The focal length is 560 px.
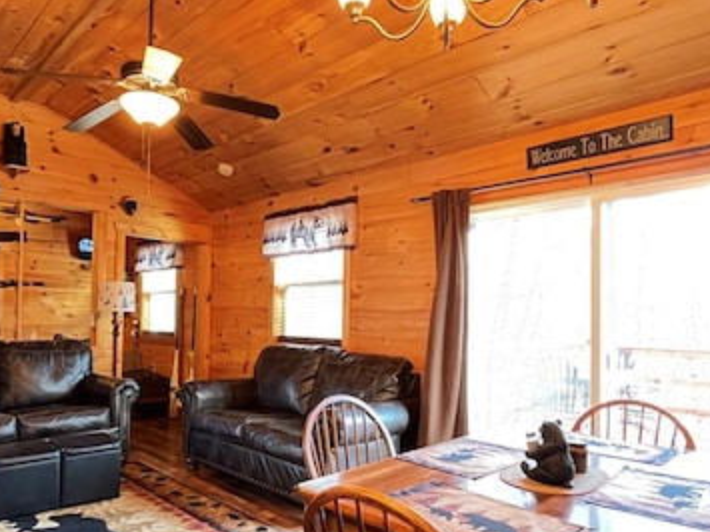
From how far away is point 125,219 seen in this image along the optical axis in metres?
5.33

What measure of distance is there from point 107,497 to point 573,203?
339 centimetres

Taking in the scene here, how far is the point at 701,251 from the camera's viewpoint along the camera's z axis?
10.2 ft

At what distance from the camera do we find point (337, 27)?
10.3 feet

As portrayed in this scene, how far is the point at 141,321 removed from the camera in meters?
7.18

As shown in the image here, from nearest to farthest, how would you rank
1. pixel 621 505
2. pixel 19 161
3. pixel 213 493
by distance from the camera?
1. pixel 621 505
2. pixel 213 493
3. pixel 19 161

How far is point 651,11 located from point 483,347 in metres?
2.11

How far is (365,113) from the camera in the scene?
3859 mm

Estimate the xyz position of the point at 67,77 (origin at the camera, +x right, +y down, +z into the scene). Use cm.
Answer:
(-135, -87, 255)

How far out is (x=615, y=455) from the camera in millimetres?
2064

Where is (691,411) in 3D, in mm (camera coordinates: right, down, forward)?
(1755, 781, 3121)

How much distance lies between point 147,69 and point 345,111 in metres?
1.59

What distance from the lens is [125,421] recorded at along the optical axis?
4038 mm

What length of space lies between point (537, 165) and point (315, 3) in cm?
161

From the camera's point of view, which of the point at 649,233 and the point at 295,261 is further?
the point at 295,261

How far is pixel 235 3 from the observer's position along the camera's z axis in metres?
3.12

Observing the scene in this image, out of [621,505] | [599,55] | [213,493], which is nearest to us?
[621,505]

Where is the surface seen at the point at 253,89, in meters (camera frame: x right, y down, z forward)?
(-0.71, -1.18, 3.83)

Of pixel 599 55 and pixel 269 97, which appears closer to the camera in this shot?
pixel 599 55

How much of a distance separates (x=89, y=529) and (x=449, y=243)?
277 centimetres

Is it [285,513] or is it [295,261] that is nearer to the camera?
[285,513]

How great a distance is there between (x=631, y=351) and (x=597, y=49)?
1603mm

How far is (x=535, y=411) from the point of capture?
370 cm
